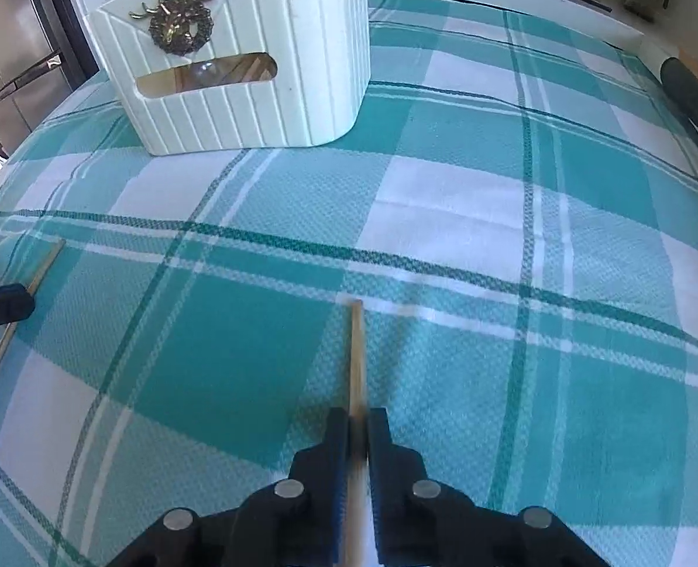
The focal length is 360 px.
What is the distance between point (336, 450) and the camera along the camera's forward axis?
0.092m

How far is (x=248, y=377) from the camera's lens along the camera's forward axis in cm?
13.4

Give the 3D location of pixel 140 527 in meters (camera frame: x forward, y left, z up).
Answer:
(0.100, 0.084, -0.093)

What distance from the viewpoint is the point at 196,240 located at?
0.173 m

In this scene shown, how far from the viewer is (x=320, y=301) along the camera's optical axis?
15.0cm

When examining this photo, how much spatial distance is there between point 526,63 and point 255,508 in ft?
1.320

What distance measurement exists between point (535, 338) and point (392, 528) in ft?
0.332

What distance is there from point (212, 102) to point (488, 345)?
7.65 inches

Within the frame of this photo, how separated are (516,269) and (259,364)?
0.391 ft

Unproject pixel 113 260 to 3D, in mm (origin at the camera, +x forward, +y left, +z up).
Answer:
(175, 135, 17)

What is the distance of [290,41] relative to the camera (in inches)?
5.79

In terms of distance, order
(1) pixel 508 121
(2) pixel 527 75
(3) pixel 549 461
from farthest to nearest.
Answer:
(2) pixel 527 75 → (1) pixel 508 121 → (3) pixel 549 461

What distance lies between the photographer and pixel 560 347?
0.428 ft

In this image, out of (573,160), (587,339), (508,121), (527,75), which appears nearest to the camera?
(587,339)

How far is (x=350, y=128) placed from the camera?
21.2 centimetres

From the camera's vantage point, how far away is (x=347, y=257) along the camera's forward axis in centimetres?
16.1

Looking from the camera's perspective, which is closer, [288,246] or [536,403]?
[536,403]

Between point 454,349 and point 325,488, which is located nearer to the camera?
point 325,488

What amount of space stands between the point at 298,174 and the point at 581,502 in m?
0.208

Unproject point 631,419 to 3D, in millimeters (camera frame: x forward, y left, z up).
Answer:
(109, -120, -54)

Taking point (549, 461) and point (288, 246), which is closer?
point (549, 461)

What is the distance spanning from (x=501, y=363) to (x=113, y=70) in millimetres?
266

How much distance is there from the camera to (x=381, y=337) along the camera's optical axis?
0.139 m
